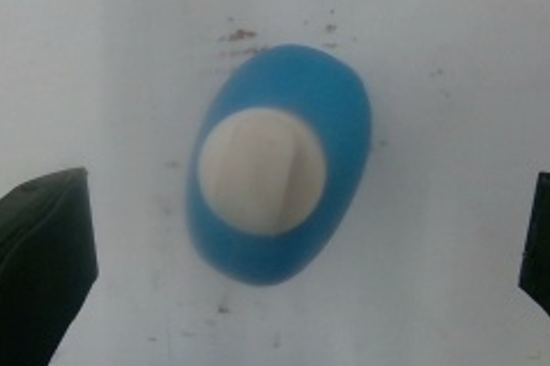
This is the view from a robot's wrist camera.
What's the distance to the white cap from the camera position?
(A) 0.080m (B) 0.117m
B
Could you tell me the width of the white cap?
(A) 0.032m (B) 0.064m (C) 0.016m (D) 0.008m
A
